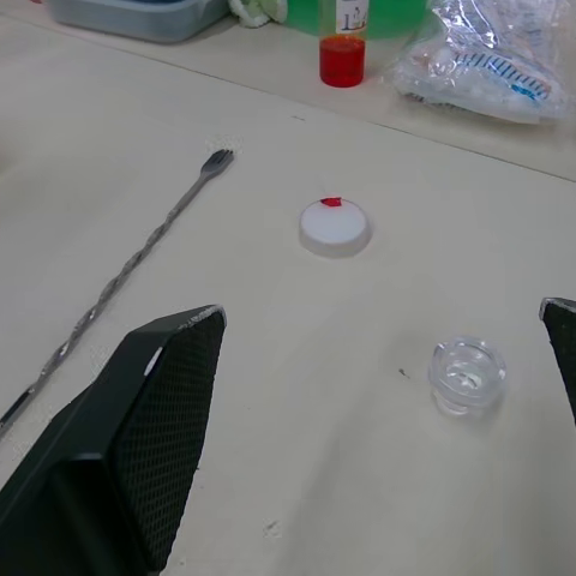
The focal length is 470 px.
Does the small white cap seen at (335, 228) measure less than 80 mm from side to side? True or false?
True
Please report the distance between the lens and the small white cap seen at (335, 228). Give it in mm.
Estimated at 253 mm.
